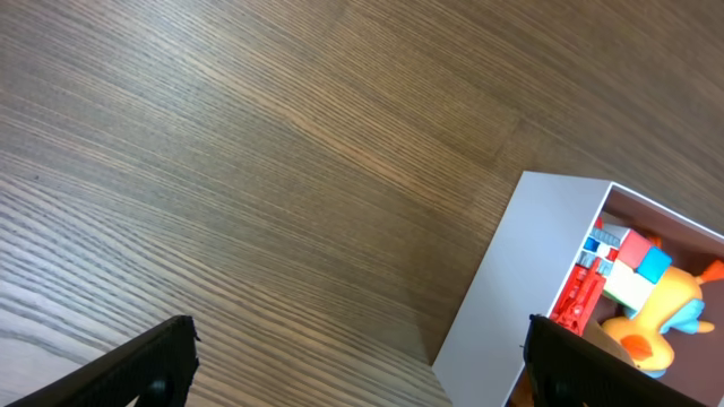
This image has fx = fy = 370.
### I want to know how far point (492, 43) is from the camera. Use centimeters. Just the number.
28.7

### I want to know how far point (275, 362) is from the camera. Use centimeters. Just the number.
29.8

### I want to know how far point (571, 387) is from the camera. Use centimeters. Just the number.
7.6

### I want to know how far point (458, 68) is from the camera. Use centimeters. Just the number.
28.5

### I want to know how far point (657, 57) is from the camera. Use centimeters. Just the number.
31.3

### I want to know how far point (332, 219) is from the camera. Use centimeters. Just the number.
28.7

